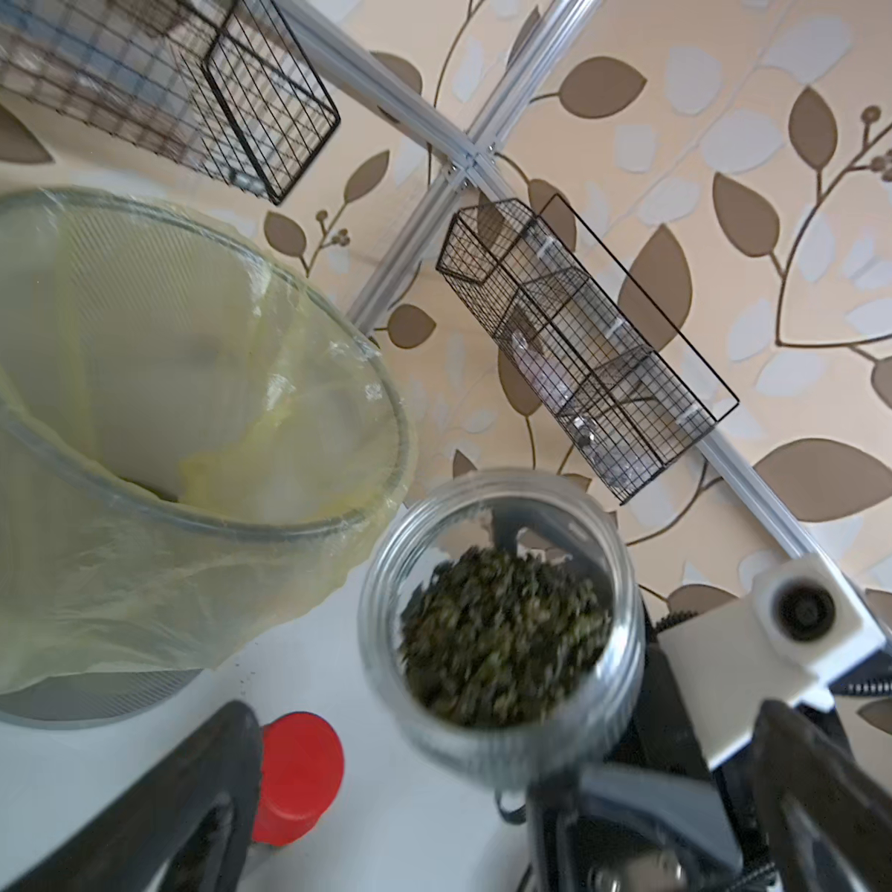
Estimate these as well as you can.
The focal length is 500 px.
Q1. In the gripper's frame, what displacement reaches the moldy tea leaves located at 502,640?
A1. left by 0.1 centimetres, down by 3.4 centimetres, forward by 5.2 centimetres

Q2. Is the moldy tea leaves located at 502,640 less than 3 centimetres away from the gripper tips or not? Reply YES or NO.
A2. NO

